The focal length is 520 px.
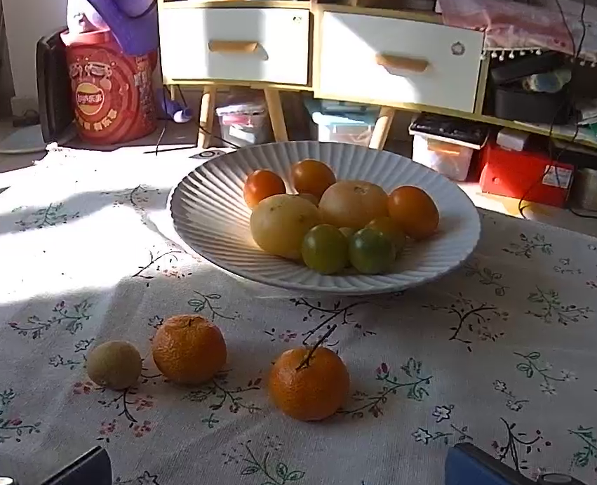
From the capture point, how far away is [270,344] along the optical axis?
285 mm

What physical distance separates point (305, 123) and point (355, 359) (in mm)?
1156

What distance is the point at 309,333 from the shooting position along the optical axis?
29.1 cm

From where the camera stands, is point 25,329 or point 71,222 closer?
point 25,329

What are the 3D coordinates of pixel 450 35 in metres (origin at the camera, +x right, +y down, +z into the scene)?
(0.333, -0.465, 1.058)

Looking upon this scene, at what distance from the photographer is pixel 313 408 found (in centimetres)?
22.9

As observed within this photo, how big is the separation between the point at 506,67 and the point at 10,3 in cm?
158.9

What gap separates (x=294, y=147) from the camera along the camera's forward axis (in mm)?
435

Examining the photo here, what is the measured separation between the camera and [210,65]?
4.005ft

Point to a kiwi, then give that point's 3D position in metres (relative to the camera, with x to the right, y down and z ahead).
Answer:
(114,363), at (-0.091, 0.058, 0.241)

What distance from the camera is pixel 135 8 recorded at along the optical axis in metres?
1.23

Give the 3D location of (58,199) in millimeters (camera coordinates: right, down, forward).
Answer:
(-206, -43, 420)

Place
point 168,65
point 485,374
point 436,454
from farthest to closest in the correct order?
point 168,65 > point 485,374 > point 436,454

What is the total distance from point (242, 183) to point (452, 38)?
0.87 m

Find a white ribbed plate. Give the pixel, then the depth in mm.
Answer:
[205, 195], 369 mm

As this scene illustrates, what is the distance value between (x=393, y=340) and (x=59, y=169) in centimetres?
37.1

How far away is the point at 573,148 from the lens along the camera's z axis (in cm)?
111.6

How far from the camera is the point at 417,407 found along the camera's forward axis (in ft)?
0.79

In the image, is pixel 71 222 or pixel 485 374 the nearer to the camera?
pixel 485 374
